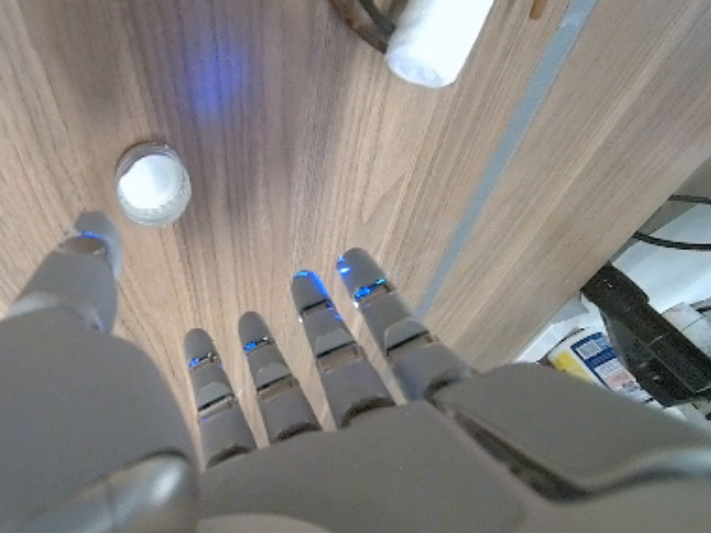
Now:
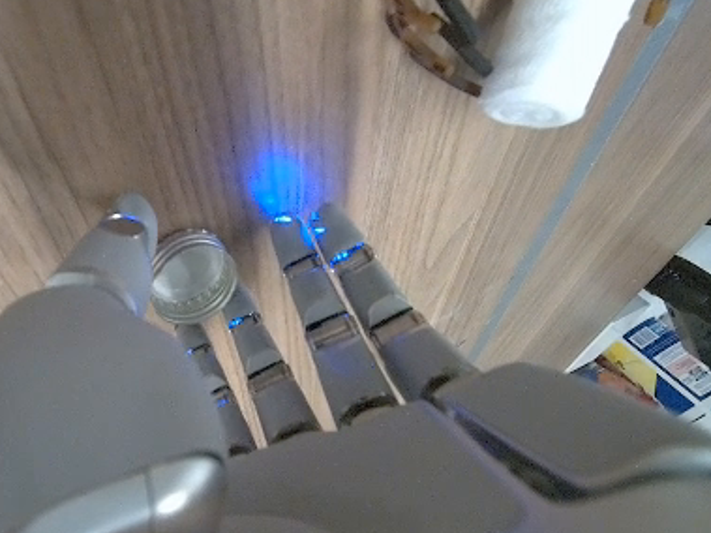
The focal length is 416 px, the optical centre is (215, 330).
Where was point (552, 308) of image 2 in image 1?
[488, 292]
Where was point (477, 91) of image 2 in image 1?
[384, 48]
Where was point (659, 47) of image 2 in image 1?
[564, 49]
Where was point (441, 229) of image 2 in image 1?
[374, 184]
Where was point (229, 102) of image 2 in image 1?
[182, 24]
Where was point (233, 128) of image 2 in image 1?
[185, 48]
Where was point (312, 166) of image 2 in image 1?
[254, 97]
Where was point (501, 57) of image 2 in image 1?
[400, 21]
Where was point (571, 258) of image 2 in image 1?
[502, 242]
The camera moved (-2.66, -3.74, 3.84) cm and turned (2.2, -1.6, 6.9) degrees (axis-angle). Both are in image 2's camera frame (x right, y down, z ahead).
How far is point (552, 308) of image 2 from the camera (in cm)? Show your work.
Match in image 1: (488, 292)
Lens distortion: small
Corrected for the turn = (488, 292) rotated by (-2.2, 1.6, -6.9) degrees = (498, 274)
Disparity in x = 498 - 552 = -54 px
Pixels from centre = 498 - 215 = 283 px
Depth = (focal length * move right - pixels from centre * move ahead) / disparity = (416 * (-2.66) - 283 * 3.84) / (-54) = (-1106.56 - 1086.72) / (-54) = -2193.28 / (-54) = 40.6 cm
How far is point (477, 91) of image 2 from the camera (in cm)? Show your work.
Match in image 1: (384, 48)
Lens distortion: small, but non-square pixels can throw off triangulation
Depth: about 14.8 cm
